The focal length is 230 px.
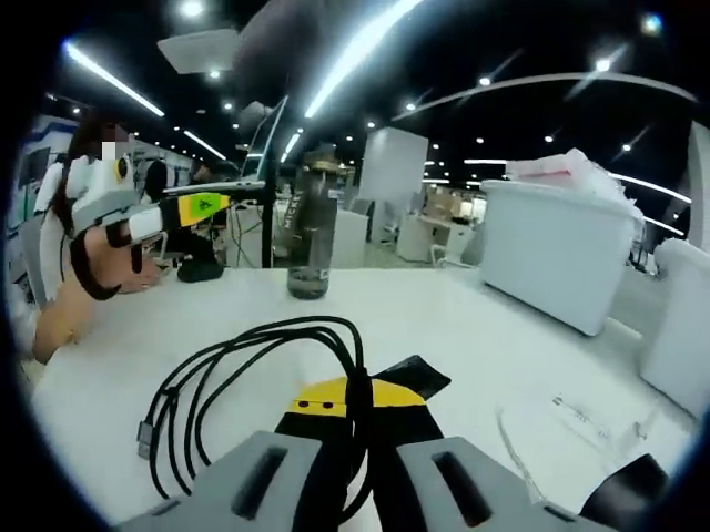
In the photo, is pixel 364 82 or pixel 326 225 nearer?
pixel 326 225

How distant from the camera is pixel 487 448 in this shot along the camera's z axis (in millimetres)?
130

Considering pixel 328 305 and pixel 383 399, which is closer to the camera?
pixel 383 399

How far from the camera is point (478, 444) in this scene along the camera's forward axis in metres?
0.14

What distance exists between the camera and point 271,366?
20.6 cm

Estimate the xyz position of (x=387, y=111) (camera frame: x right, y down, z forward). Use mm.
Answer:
(404, -3051, 3872)

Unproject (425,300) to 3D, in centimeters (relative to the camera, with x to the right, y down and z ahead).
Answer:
(11.0, 6.5, 43.2)

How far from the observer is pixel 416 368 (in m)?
0.24

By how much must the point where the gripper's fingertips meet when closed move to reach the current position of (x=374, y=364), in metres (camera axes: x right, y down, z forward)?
(-0.003, 0.050, 0.111)

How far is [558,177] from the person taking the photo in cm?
35.2

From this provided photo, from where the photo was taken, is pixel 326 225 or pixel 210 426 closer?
pixel 210 426

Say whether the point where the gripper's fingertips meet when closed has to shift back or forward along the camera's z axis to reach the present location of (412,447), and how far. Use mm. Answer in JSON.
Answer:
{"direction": "back", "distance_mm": 76}

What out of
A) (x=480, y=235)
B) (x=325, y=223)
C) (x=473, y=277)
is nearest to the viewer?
(x=325, y=223)

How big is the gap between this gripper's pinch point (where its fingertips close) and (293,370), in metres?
0.13

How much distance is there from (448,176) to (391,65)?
10.756ft

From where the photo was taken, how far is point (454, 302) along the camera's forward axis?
0.44 meters

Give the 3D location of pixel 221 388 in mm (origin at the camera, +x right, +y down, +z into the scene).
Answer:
(-130, 109, 158)

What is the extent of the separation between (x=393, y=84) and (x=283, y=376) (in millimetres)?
4112

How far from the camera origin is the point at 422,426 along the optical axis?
6.5cm

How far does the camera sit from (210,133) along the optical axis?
405.1cm

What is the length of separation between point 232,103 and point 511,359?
17.327 ft

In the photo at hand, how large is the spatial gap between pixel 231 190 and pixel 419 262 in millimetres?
3375

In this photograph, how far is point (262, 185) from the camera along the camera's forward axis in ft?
1.72

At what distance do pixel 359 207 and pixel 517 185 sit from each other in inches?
134.53

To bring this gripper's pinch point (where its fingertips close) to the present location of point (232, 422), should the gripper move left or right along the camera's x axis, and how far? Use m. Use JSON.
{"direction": "left", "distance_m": 0.116}

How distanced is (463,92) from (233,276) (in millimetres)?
3679

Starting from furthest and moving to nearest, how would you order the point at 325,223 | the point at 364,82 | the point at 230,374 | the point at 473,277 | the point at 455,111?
the point at 455,111 > the point at 364,82 > the point at 473,277 > the point at 325,223 > the point at 230,374
